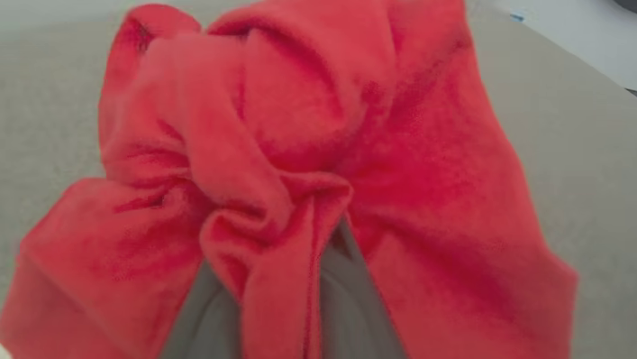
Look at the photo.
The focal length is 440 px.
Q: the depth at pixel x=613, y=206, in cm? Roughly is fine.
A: About 31 centimetres
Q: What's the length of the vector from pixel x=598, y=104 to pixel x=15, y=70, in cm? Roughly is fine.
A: About 45 centimetres
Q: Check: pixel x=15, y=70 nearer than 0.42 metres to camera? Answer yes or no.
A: Yes
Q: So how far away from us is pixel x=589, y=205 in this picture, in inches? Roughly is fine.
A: About 12 inches
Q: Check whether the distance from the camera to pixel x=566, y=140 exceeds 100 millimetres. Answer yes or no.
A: Yes
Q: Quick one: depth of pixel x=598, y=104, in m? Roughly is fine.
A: About 0.39 metres
